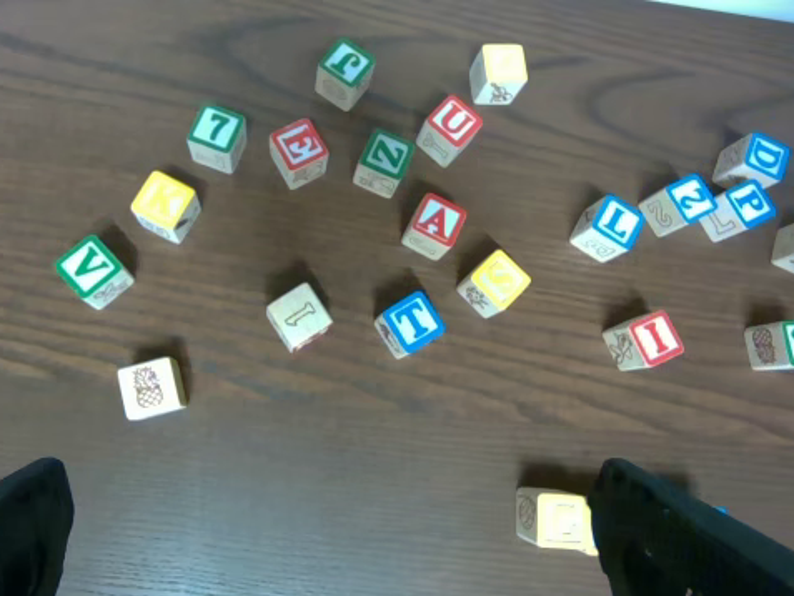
Q1. Which side of the yellow block @ (165, 197) do I nudge, right or left, so it ends up farther from the middle of the image?
A: left
B: right
A1. B

Q2. Which half, top or bottom, does the yellow block @ (165, 197) occupy after the frame is given a three-quarter turn anticlockwise?
A: top
B: bottom
A2. A

